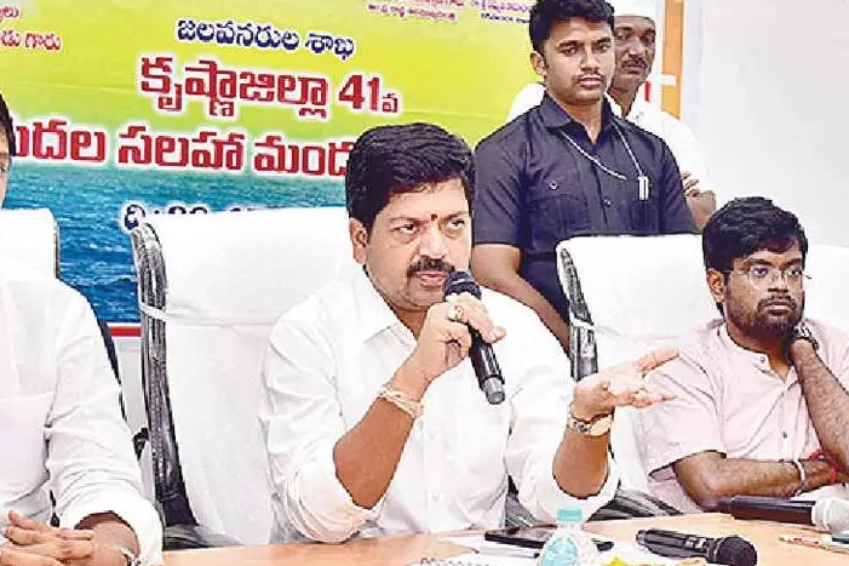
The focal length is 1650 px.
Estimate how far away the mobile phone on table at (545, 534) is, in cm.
216.8
